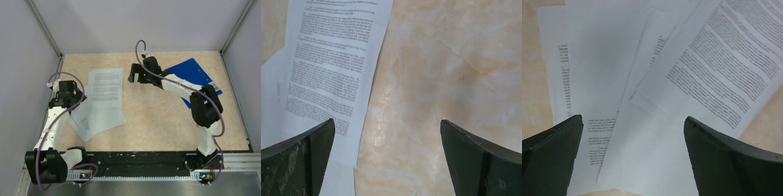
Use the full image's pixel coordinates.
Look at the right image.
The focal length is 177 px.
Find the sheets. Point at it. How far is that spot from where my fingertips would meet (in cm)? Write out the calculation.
Where the fingertips would meet: at (631, 120), depth ~ 14.9 cm
Sheets: at (631, 135), depth ~ 28.9 cm
Forward = object depth - fingertip depth = 28.9 - 14.9 = 14.0 cm
Right of the fingertips ~ 0.0 cm
Down from the fingertips ~ 4.2 cm
Total distance = sqrt(forward**2 + right**2 + down**2) = sqrt(14.0**2 + 0.0**2 + 4.2**2) = 14.6 cm
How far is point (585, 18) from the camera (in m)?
0.256
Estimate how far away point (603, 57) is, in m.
0.266
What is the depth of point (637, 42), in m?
0.270
